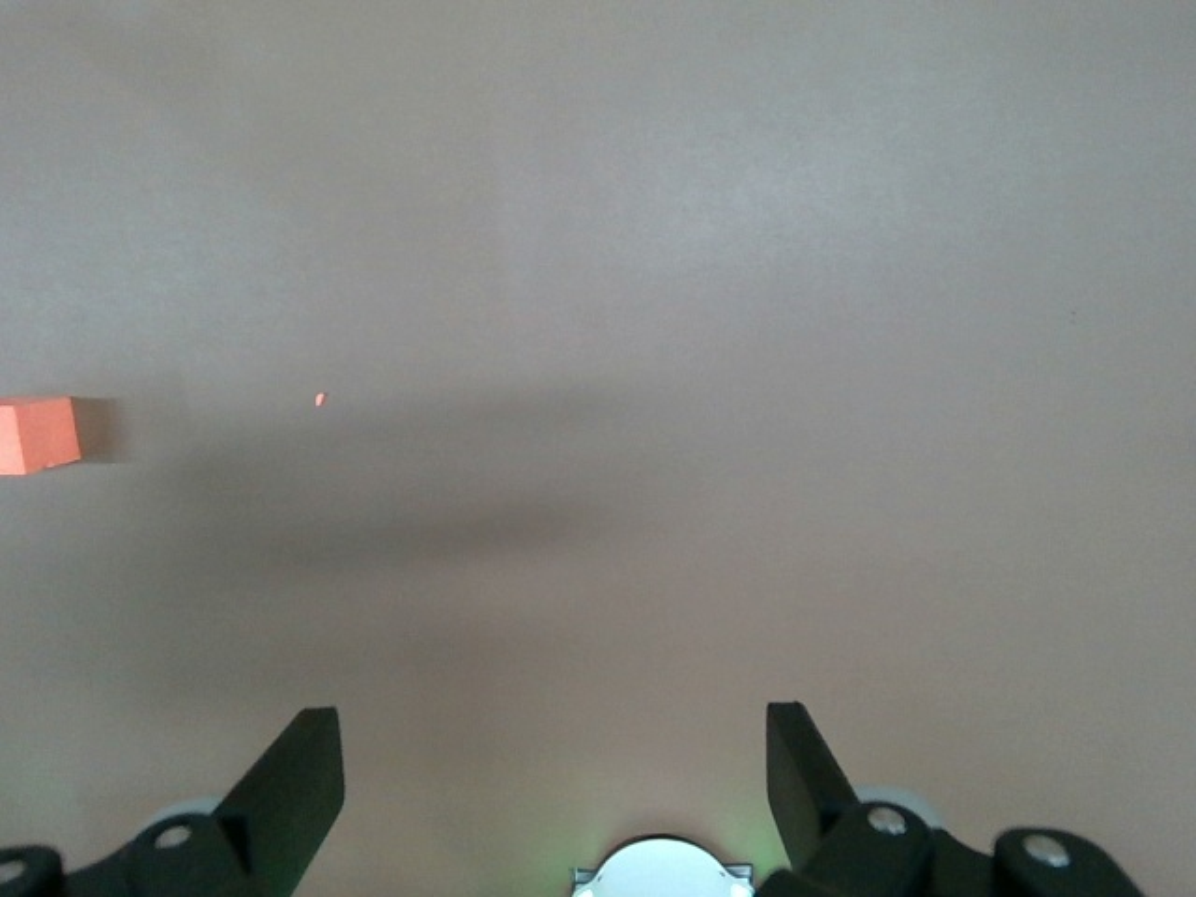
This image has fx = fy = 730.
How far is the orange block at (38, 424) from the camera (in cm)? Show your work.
True size ≈ 6.2 cm
Edges: (38, 399), (40, 470)
Size in the image = √((40 − 38)² + (470 − 399)²) = 71 px
Distance = focal length × true size / size in the image = 730 × 6.2 / 71 = 63.7 cm
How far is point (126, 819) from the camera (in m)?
0.764
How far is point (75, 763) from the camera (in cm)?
75.2
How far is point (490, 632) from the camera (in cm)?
68.9
